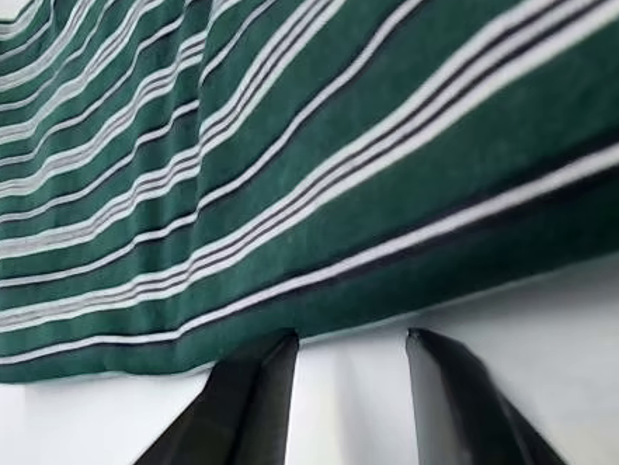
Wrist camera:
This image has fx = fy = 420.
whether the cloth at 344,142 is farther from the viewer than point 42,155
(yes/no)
no

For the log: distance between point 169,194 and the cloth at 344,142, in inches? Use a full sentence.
Taking depth into account, point 169,194 and the cloth at 344,142 are 3.7 in apart.

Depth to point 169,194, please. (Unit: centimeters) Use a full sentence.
Relative to the camera, point 169,194 sits at a depth of 17.8 cm.

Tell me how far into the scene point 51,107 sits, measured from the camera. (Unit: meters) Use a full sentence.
The camera is separated from point 51,107 by 0.286 m.

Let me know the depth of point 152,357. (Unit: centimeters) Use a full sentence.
Seen from the camera, point 152,357 lies at a depth of 16.1 cm.

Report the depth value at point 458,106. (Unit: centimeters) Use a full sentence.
The camera sees point 458,106 at a depth of 8.8 cm.

